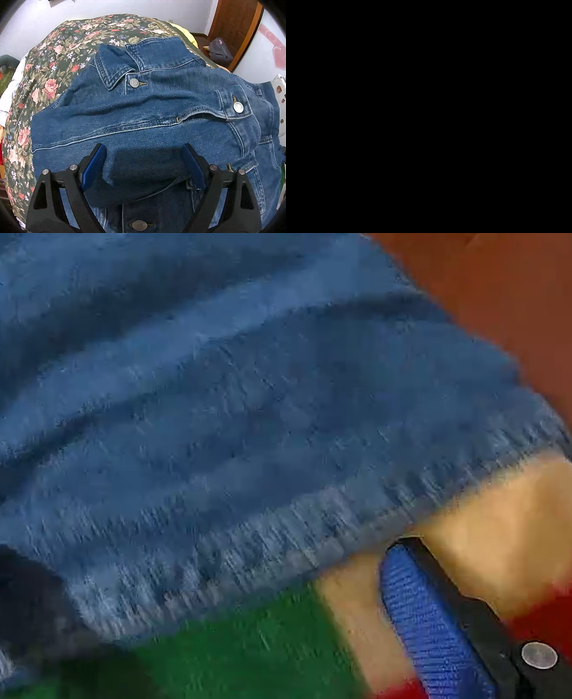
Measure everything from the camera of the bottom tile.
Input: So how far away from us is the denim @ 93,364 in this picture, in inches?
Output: 5.1in.
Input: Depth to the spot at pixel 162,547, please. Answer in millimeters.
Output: 118mm.
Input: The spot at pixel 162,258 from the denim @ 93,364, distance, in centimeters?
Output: 3.4cm.
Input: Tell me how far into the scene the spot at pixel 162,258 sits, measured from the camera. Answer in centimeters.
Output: 13.1cm.
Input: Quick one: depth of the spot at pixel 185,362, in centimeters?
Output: 12.5cm.
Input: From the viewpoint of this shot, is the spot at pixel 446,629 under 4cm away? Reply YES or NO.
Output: NO.
